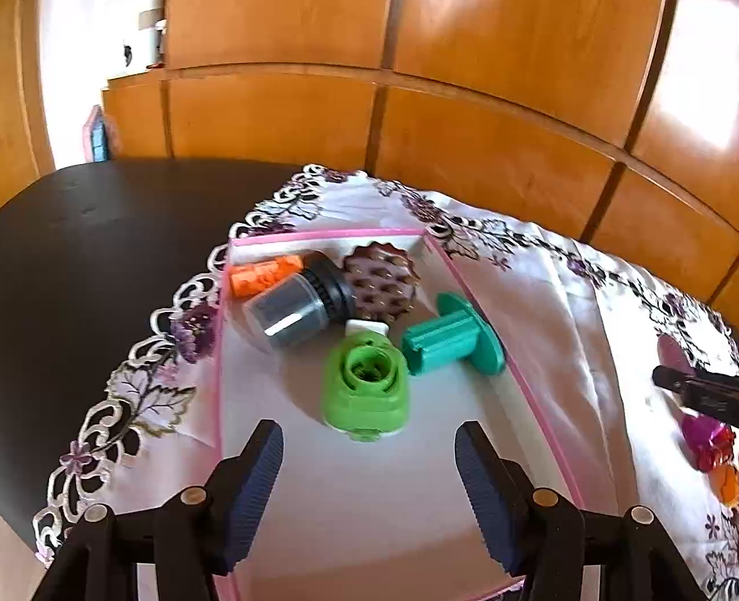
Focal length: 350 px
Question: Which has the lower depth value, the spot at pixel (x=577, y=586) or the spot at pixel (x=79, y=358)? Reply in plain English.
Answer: Looking at the spot at pixel (x=577, y=586) and the spot at pixel (x=79, y=358), what sits nearer the lens is the spot at pixel (x=577, y=586).

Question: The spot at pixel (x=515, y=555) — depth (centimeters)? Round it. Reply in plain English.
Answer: Along the camera's viewing axis, the spot at pixel (x=515, y=555) is 6 centimetres out.

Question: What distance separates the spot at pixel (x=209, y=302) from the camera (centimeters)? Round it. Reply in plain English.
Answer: The scene depth at the spot at pixel (x=209, y=302) is 27 centimetres.

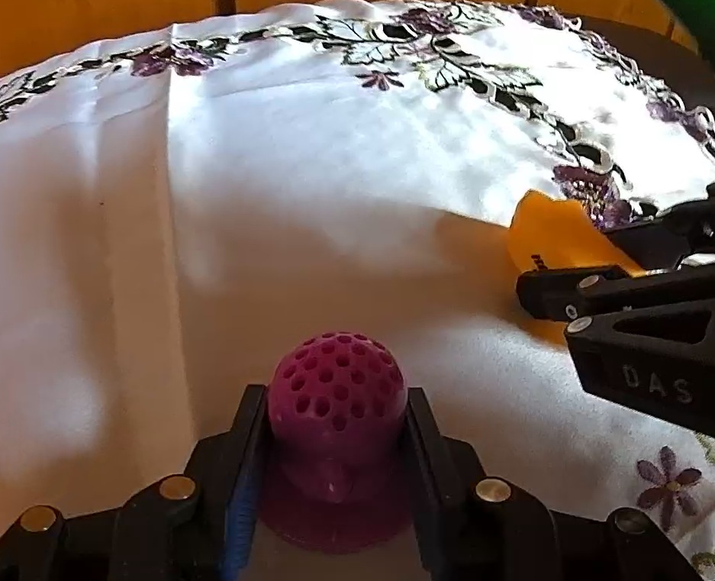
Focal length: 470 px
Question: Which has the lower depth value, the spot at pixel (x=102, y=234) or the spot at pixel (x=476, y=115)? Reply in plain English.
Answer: Looking at the spot at pixel (x=102, y=234) and the spot at pixel (x=476, y=115), what sits nearer the lens is the spot at pixel (x=102, y=234).

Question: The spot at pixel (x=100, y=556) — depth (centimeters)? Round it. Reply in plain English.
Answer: Along the camera's viewing axis, the spot at pixel (x=100, y=556) is 6 centimetres out.

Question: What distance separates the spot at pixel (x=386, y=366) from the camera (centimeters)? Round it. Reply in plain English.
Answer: The scene depth at the spot at pixel (x=386, y=366) is 10 centimetres.

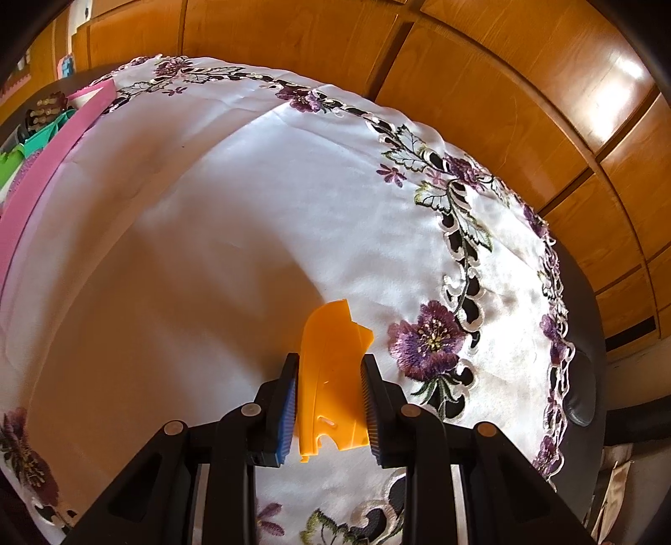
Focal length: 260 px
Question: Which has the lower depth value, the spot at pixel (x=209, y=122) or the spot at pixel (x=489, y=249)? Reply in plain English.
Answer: Looking at the spot at pixel (x=209, y=122) and the spot at pixel (x=489, y=249), what sits nearer the lens is the spot at pixel (x=209, y=122).

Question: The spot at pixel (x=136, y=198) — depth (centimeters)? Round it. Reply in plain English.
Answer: Along the camera's viewing axis, the spot at pixel (x=136, y=198) is 13 centimetres out.

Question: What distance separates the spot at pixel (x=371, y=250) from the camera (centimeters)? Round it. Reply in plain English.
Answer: The scene depth at the spot at pixel (x=371, y=250) is 17 centimetres.

